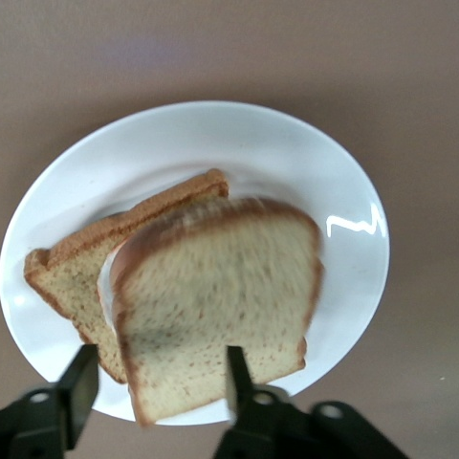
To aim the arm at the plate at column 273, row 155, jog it 54 millimeters right and 95 millimeters up.
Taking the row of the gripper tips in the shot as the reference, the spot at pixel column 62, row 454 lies below it.
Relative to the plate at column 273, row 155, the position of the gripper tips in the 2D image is lower.
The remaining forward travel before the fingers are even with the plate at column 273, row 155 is 34 millimeters.
